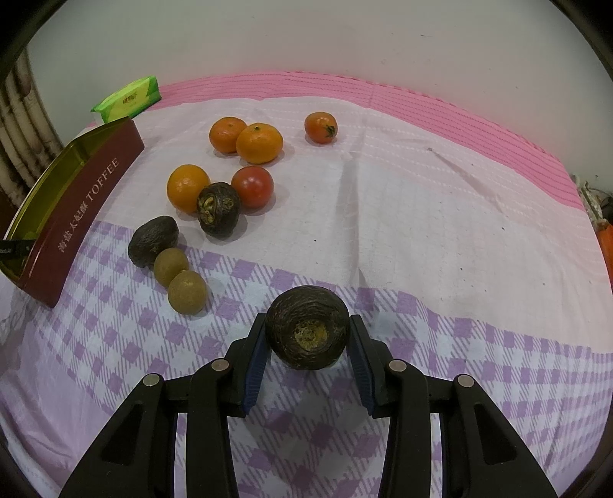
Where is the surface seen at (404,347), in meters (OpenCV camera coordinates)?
(0.052, 0.048, 0.114)

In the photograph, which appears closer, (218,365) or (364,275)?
(218,365)

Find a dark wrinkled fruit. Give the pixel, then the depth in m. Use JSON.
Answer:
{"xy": [307, 331], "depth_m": 0.102}

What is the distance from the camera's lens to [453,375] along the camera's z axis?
10.8 cm

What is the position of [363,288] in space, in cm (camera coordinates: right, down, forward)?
(3.2, 1.7, 13.5)

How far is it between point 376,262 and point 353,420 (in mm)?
93

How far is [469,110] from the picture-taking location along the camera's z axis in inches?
11.49

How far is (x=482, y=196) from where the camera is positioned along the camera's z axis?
0.18 meters

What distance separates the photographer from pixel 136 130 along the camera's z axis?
201 mm

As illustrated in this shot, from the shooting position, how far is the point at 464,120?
0.891 feet

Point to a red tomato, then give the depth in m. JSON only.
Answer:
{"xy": [251, 187], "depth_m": 0.148}

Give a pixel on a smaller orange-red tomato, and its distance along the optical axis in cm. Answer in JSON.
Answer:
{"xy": [321, 127], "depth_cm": 19.2}

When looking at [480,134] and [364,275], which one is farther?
[480,134]

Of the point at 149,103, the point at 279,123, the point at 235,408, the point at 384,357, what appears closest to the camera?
the point at 235,408

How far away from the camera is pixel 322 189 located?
17.6 centimetres

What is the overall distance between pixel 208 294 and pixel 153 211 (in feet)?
0.33

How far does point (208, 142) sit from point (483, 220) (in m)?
0.28

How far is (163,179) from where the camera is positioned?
7.41 inches

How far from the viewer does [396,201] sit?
168 mm

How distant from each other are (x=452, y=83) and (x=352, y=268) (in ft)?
1.34

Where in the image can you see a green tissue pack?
(128,98)
